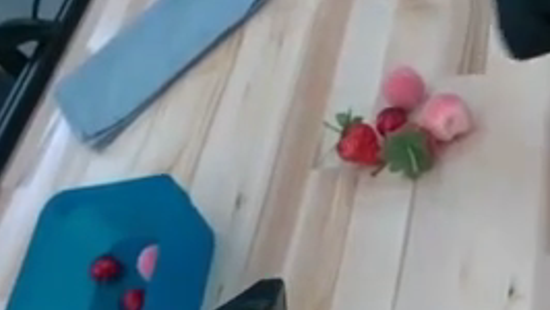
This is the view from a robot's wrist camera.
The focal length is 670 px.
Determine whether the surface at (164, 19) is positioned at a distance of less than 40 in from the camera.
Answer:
yes
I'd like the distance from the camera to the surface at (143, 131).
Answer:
65.1 cm
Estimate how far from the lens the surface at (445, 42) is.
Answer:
53.5 cm
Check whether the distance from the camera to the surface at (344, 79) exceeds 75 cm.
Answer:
no
